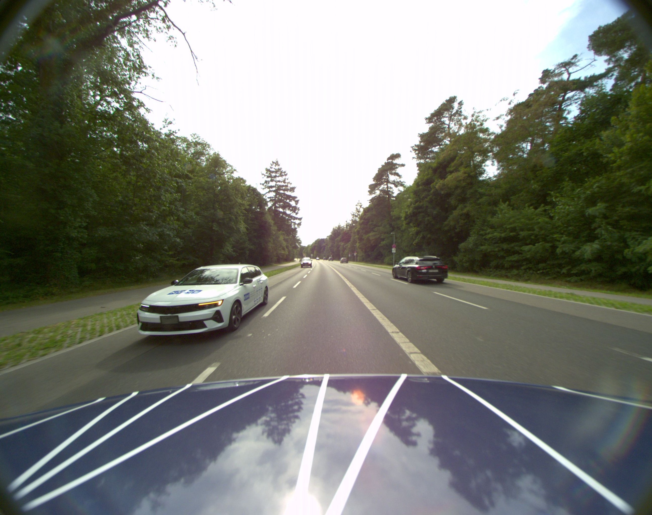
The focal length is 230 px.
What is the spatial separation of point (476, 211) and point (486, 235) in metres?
2.20

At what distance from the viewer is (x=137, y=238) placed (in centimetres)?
1315

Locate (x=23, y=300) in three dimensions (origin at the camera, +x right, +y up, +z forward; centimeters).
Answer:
(-1278, -168, 964)

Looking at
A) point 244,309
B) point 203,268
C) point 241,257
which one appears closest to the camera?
point 244,309

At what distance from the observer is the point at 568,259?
43.2ft

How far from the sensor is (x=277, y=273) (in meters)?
24.5

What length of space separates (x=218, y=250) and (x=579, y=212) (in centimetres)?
2756

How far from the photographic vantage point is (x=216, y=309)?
442 cm

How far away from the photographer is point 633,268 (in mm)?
10360

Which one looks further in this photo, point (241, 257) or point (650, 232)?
point (241, 257)

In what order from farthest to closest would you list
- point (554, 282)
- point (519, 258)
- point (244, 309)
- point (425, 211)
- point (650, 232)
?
point (425, 211)
point (519, 258)
point (554, 282)
point (650, 232)
point (244, 309)

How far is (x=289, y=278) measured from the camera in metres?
18.7

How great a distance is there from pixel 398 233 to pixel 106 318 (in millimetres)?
42498

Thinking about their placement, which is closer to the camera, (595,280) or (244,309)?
(244,309)

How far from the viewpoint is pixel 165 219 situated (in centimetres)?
1601

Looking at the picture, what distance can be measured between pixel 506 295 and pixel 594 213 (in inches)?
281

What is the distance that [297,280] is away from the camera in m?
16.8

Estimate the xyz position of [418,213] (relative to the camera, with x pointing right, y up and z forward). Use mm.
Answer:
(9953, 5130, 25043)

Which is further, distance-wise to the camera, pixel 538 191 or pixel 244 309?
pixel 538 191

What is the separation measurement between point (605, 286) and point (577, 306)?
26.0 ft

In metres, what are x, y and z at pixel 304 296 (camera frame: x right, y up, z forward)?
(-0.99, -1.57, 9.88)

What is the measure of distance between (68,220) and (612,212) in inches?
1016

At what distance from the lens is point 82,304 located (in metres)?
8.78
